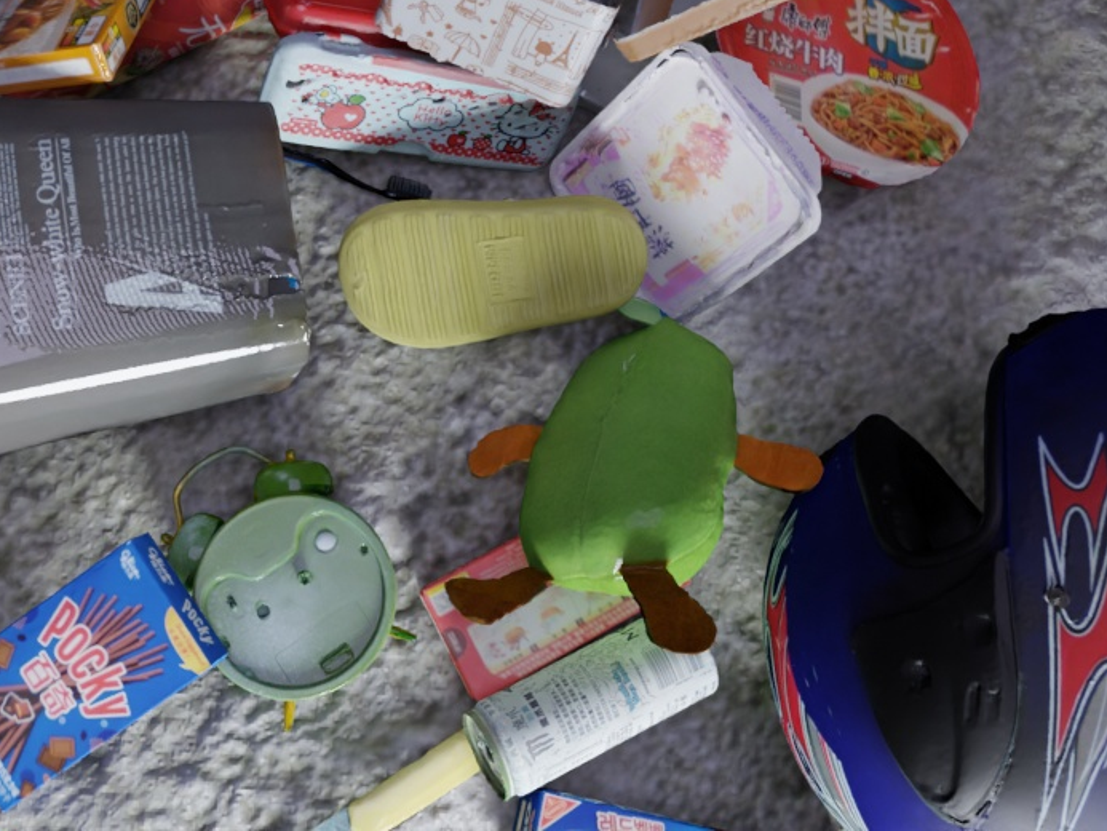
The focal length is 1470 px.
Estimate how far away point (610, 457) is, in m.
0.813
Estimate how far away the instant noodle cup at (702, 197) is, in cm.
90.6
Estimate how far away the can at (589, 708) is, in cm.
86.4
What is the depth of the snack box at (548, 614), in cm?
89.9
